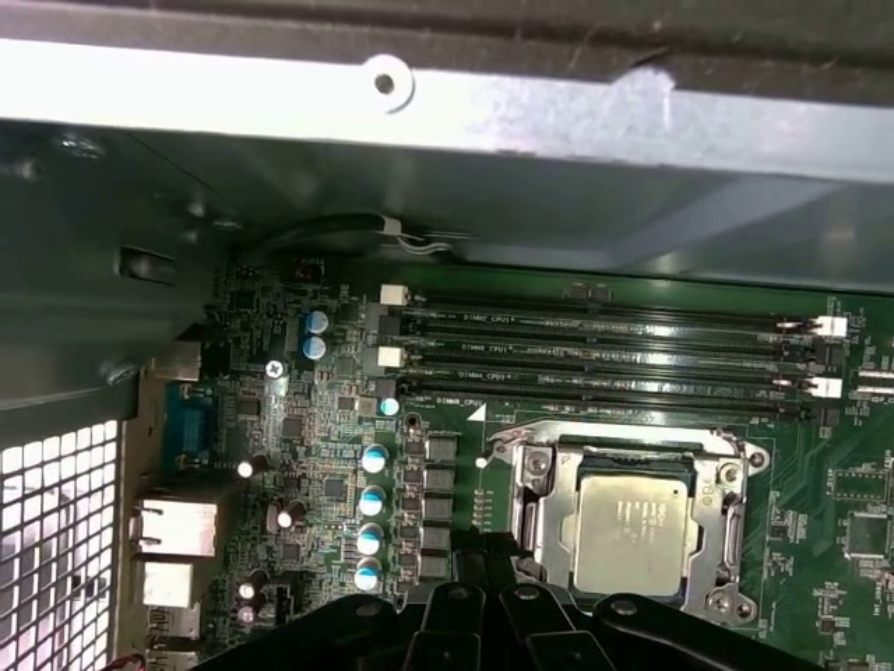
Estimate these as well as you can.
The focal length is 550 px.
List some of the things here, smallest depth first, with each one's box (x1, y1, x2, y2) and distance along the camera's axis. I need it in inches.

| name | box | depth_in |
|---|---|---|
| black cable | [239, 212, 430, 263] | 5.3 |
| blue silver capacitor | [305, 310, 330, 336] | 7.4 |
| blue silver capacitor | [302, 336, 327, 361] | 7.4 |
| blue silver capacitor | [360, 443, 388, 474] | 7.5 |
| blue silver capacitor | [380, 397, 400, 417] | 7.5 |
| blue silver capacitor | [358, 485, 386, 517] | 7.5 |
| blue silver capacitor | [356, 523, 384, 556] | 7.5 |
| blue silver capacitor | [355, 556, 383, 591] | 7.5 |
| metal CPU socket bracket | [488, 419, 770, 623] | 7.6 |
| black RAM slot | [408, 323, 813, 362] | 7.7 |
| black RAM slot | [402, 308, 778, 342] | 7.8 |
| black RAM slot | [406, 354, 807, 390] | 7.8 |
| black RAM slot | [423, 294, 814, 334] | 7.8 |
| black RAM slot | [406, 345, 807, 383] | 7.8 |
| green motherboard | [166, 259, 894, 671] | 7.8 |
| black RAM slot | [402, 380, 812, 421] | 7.8 |
| black RAM slot | [402, 366, 785, 403] | 7.8 |

